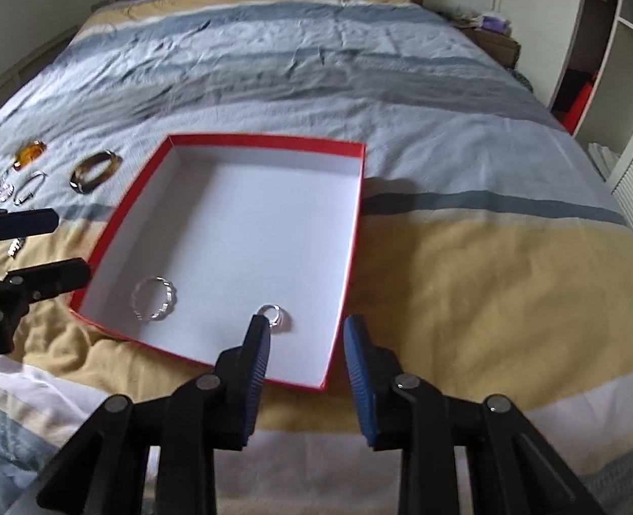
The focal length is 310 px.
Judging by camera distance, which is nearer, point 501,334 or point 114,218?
point 501,334

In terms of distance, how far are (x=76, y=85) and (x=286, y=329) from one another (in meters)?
0.84

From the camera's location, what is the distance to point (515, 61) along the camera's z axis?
116.2 cm

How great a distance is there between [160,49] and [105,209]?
0.63 meters

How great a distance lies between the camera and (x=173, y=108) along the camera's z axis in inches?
15.49

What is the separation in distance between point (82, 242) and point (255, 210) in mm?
188

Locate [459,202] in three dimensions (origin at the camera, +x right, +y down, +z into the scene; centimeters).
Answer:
(13.3, -5.0, 26.2)

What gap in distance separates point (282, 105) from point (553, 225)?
1.148 ft

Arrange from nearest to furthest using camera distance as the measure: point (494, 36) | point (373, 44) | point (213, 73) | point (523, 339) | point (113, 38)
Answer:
1. point (523, 339)
2. point (213, 73)
3. point (373, 44)
4. point (113, 38)
5. point (494, 36)

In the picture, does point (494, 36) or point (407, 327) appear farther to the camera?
point (494, 36)

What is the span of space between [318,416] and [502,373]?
0.13m

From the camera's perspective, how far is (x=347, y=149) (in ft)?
0.87

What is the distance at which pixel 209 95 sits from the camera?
16.08 inches

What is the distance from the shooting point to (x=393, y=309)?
0.694ft

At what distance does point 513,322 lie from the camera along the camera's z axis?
0.655 feet

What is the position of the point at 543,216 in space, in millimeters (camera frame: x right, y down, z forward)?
(234, -39, 254)

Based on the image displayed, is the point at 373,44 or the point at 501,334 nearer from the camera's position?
the point at 501,334

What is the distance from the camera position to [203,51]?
1.834ft

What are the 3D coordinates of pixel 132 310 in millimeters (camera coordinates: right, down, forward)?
(-151, 45, 220)

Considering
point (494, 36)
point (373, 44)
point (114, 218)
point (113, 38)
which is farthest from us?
point (494, 36)

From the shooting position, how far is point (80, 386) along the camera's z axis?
0.563ft

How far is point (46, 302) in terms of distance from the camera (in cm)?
21.0

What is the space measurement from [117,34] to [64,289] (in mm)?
1383
